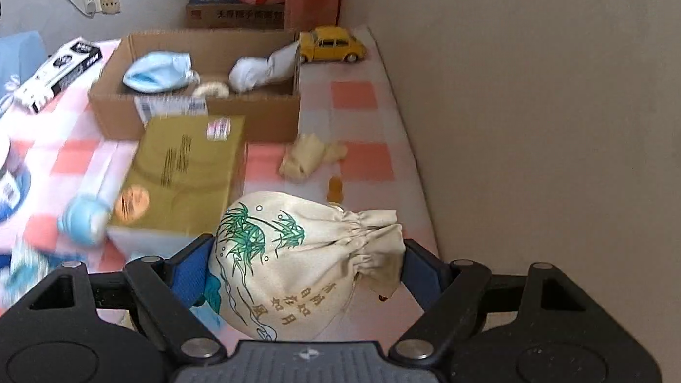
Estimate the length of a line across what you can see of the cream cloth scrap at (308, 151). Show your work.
True size ≈ 3.6 cm
Opposite edges: (300, 135), (317, 169)
Apparent size = √((317 - 300)² + (169 - 135)²) = 38 px
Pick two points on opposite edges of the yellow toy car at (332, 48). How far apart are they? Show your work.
True size ≈ 5.3 cm
Opposite edges: (332, 25), (333, 62)
Apparent size = √((333 - 332)² + (62 - 25)²) = 37 px
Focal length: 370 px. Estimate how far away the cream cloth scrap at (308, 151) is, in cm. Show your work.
Depth = focal length × true size / apparent size = 370 × 3.6 / 38 = 35.1 cm
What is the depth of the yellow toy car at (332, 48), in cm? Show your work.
Depth = focal length × true size / apparent size = 370 × 5.3 / 37 = 53.0 cm
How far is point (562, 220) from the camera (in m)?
0.160
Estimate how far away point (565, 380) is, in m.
0.041
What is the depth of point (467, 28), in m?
0.268
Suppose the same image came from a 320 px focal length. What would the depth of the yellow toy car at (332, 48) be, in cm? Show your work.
Depth = focal length × true size / apparent size = 320 × 5.3 / 37 = 45.8 cm
